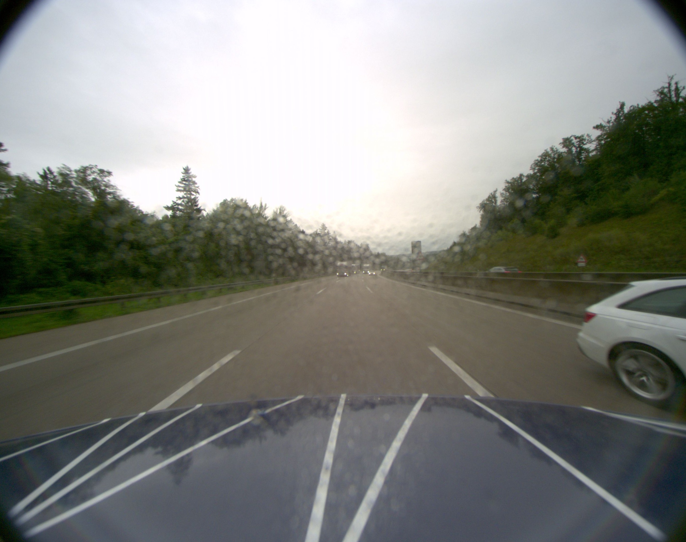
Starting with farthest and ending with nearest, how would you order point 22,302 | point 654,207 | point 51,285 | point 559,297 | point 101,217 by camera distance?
point 654,207 → point 101,217 → point 51,285 → point 22,302 → point 559,297

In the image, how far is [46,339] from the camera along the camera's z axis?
265 inches

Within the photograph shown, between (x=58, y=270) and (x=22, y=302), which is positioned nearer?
(x=22, y=302)

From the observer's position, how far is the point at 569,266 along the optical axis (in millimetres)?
32559

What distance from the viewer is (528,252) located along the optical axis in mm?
46787

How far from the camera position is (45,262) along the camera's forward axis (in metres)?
11.7

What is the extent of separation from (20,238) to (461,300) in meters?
20.6

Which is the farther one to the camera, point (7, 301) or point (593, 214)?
point (593, 214)

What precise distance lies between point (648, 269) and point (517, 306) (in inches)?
1310

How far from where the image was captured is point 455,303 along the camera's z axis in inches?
445

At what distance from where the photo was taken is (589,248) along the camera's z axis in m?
32.0

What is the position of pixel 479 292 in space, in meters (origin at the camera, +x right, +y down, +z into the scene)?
(6.96, 0.96, 12.43)

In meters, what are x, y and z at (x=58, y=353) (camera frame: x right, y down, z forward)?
(-6.52, 1.81, 5.49)

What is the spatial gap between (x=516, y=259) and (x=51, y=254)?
60351 mm

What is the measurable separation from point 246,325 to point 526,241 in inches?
2527

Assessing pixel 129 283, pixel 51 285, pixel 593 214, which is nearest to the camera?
pixel 51 285

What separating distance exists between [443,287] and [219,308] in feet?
47.3

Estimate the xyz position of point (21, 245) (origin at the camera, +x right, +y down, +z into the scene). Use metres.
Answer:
(-14.36, -1.22, 10.69)

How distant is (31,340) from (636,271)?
140ft

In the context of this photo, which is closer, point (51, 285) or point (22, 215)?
point (51, 285)

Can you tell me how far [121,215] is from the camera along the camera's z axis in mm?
15275

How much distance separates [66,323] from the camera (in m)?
8.29

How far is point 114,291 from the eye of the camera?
14130 mm
